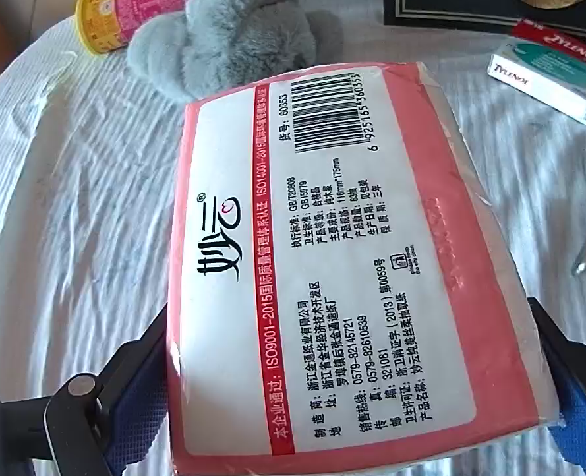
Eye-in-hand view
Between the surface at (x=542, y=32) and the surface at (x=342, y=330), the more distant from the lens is the surface at (x=542, y=32).
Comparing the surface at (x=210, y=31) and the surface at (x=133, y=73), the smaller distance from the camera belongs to the surface at (x=210, y=31).
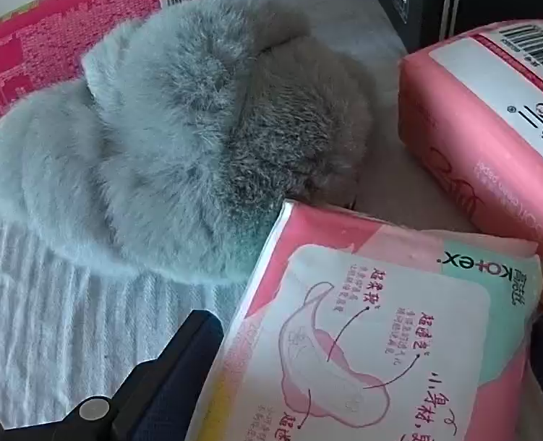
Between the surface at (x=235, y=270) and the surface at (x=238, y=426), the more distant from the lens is the surface at (x=235, y=270).
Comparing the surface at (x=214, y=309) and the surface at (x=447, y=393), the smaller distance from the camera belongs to the surface at (x=447, y=393).
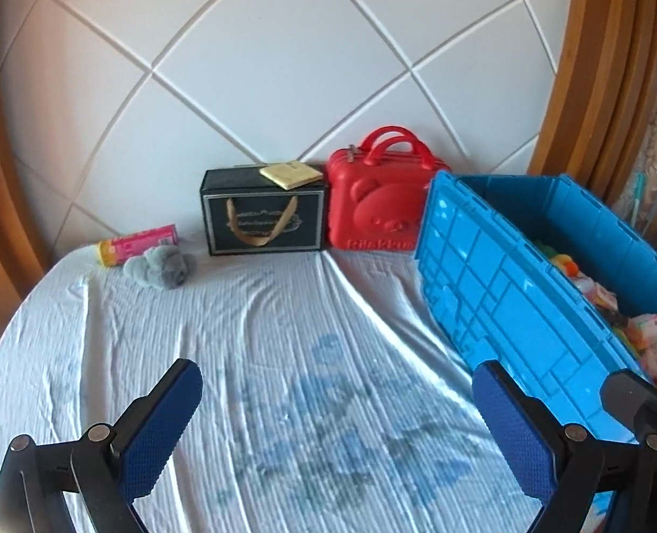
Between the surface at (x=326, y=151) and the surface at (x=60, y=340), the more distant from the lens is the surface at (x=326, y=151).
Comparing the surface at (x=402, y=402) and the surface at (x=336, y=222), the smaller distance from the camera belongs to the surface at (x=402, y=402).
